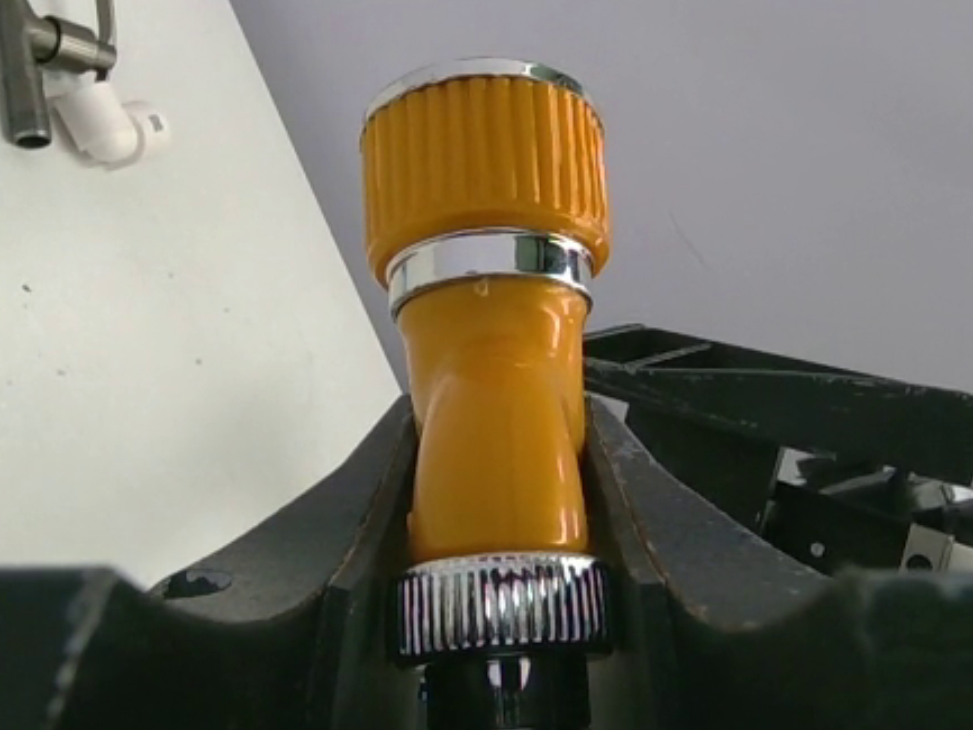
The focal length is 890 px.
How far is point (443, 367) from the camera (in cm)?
11.7
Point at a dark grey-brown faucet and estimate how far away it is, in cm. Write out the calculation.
Location: (32, 39)
Opposite edges: (0, 55), (116, 49)
Size in pixels = sqrt((116 - 0)^2 + (55 - 49)^2) = 116 px
True size ≈ 7.0 cm
Distance from the camera = focal length * true size / size in pixels = 890 * 7.0 / 116 = 53.7 cm
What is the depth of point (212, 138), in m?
0.677
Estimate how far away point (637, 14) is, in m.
0.775
